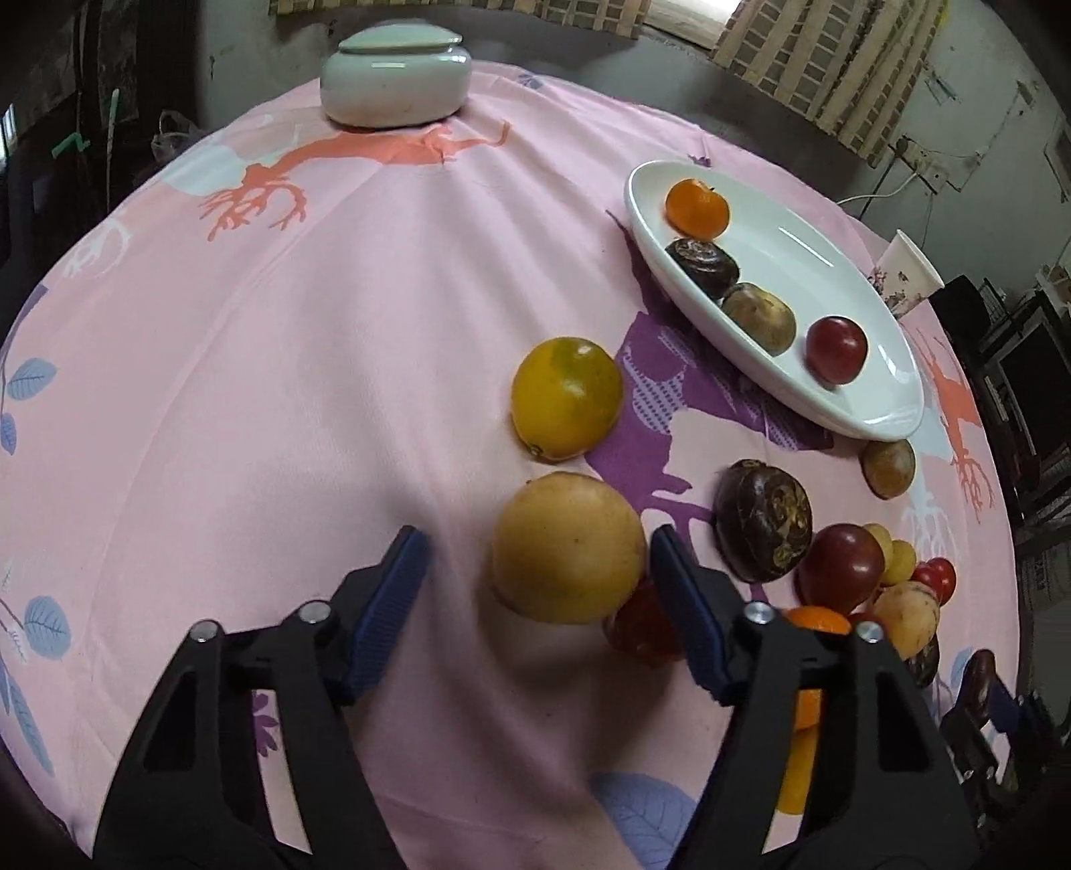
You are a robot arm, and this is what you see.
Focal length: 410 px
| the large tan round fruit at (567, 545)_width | 44mm. |
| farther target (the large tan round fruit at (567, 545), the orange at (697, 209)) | The orange. |
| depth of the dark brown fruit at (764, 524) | 124mm. |
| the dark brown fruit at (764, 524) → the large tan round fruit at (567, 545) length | 74mm. |
